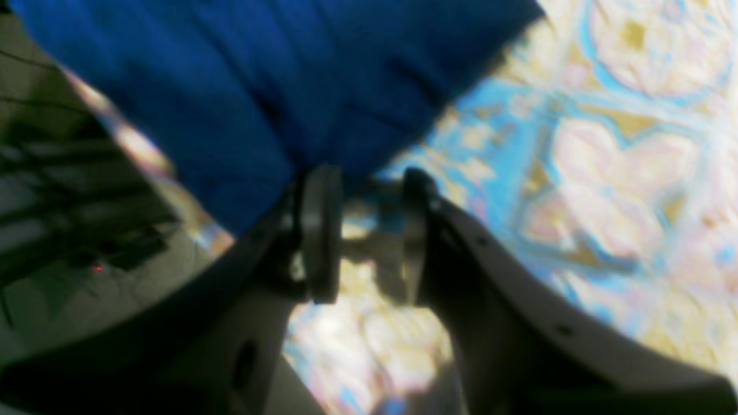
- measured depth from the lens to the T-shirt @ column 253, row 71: 6.4in.
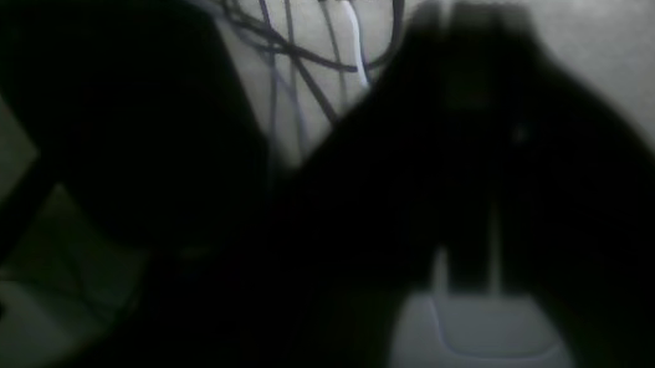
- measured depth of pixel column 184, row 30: 25.6in.
